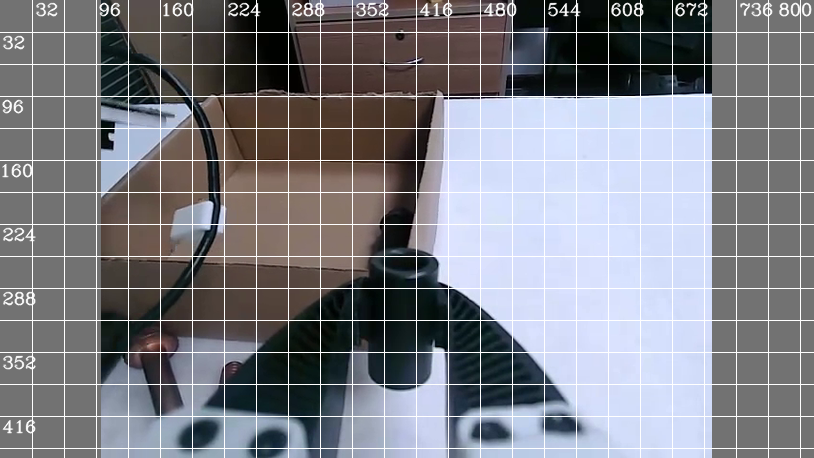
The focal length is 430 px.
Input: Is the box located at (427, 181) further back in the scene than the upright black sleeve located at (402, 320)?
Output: Yes
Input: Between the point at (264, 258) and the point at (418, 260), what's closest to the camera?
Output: point at (418, 260)
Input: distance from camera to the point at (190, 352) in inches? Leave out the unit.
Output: 7.5
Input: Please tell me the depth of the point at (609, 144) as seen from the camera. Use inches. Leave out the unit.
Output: 11.2
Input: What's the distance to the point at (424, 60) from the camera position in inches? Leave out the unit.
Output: 34.1
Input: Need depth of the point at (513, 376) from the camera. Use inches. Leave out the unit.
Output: 3.5
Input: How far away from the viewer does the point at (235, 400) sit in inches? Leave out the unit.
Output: 3.2
